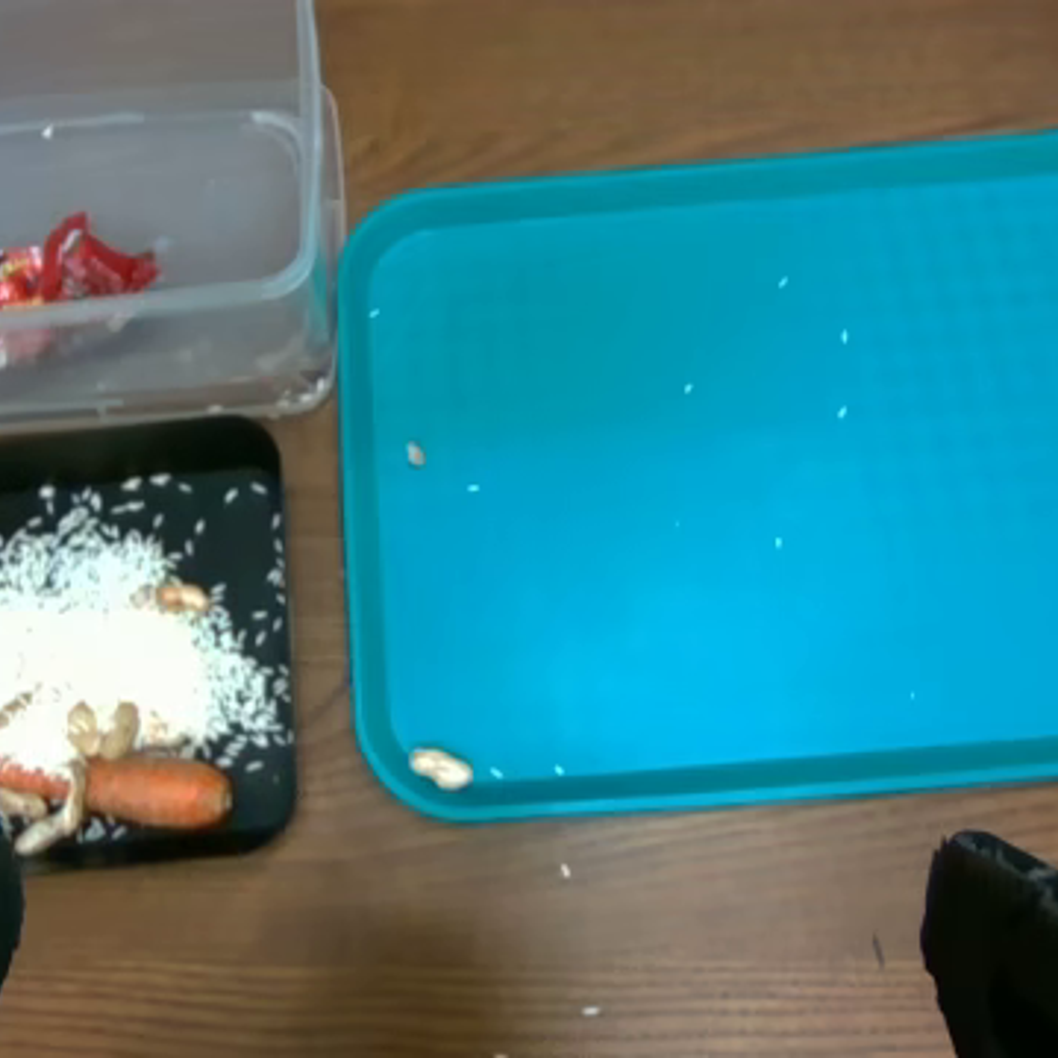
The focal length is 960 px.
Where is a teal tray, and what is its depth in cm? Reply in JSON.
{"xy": [836, 530], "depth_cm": 43.3}
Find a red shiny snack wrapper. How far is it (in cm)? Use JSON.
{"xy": [7, 280], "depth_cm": 46.6}
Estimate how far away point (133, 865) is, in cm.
40.9
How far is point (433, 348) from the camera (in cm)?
46.7
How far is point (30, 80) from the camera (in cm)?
48.9
